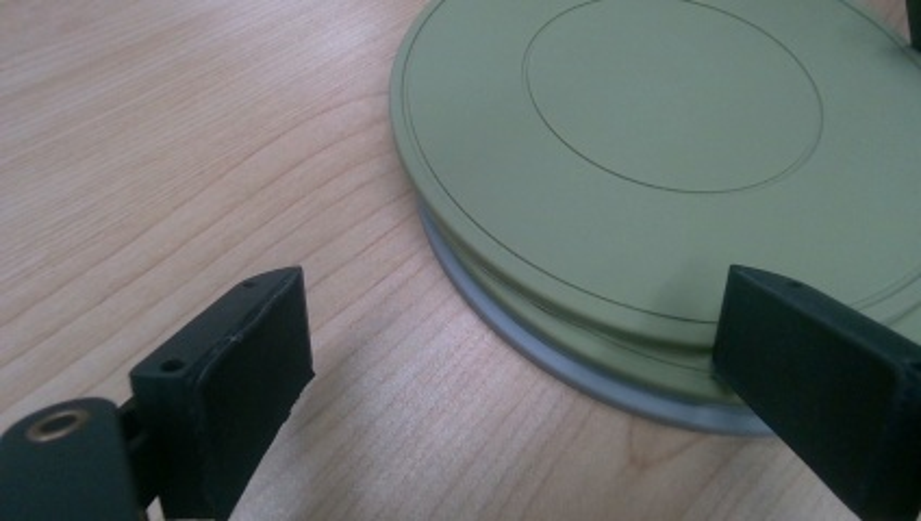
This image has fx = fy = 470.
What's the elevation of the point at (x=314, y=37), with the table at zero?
About 0.000 metres
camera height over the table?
About 0.108 metres
